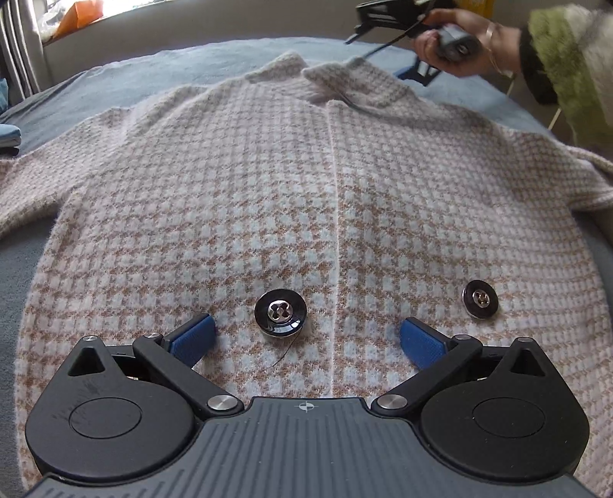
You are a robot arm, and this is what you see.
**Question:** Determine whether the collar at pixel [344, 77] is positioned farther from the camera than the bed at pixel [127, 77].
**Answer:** no

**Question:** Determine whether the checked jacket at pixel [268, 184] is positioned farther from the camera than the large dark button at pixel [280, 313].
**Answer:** yes

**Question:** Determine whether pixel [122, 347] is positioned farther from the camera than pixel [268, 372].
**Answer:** no

